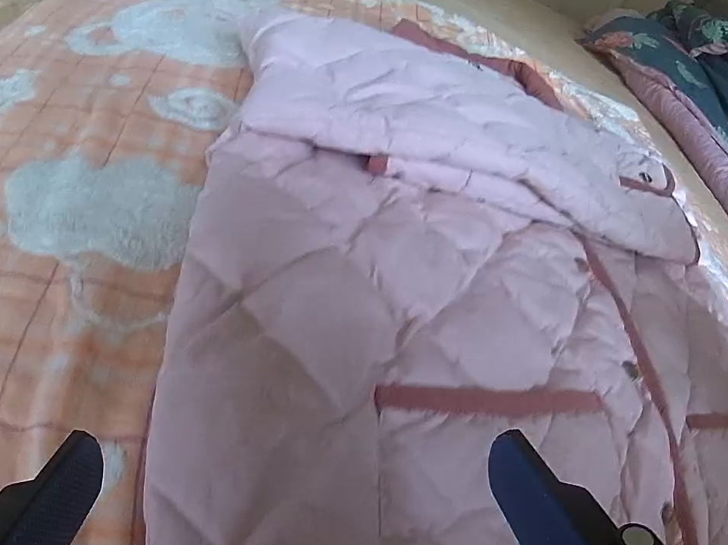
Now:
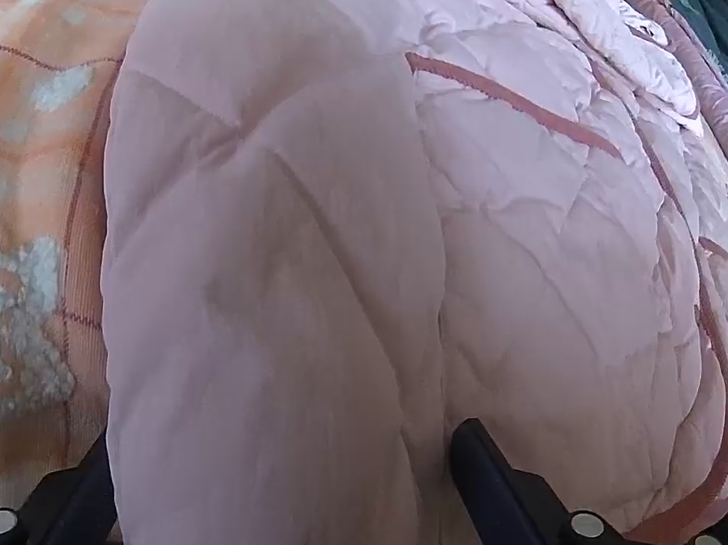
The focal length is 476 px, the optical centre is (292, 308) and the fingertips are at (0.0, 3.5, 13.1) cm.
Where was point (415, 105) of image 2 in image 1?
[378, 448]
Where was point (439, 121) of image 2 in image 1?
[399, 459]
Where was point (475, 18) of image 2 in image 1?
[454, 283]
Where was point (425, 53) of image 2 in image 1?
[394, 379]
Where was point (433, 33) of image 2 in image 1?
[408, 335]
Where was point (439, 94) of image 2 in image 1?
[402, 429]
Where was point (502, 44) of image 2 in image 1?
[475, 320]
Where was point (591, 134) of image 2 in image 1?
[559, 393]
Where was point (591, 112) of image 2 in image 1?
[569, 347]
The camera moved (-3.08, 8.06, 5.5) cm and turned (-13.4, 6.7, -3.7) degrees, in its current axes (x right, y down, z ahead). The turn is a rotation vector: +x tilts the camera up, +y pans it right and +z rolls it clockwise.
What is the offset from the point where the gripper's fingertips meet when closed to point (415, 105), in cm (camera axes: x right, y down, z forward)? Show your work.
In image 1: (378, 448)
Lens distortion: too large to triangulate
Estimated depth ~ 13.6 cm
Right of the camera ~ 3.9 cm
Down from the camera ~ -6.4 cm
Offset = (right, down, depth) - fingertips = (3.9, -6.4, 13.6) - (0.0, 3.5, 13.1) = (3.9, -9.9, 0.5) cm
Is that point where the fingertips would close? no
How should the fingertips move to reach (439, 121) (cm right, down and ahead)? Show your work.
In image 1: (399, 459)
Lens distortion: too large to triangulate
Estimated depth ~ 13.9 cm
Right of the camera ~ 4.7 cm
Down from the camera ~ -6.0 cm
Offset = (right, down, depth) - fingertips = (4.7, -6.0, 13.9) - (0.0, 3.5, 13.1) = (4.7, -9.5, 0.8) cm
Is that point where the fingertips would close? no
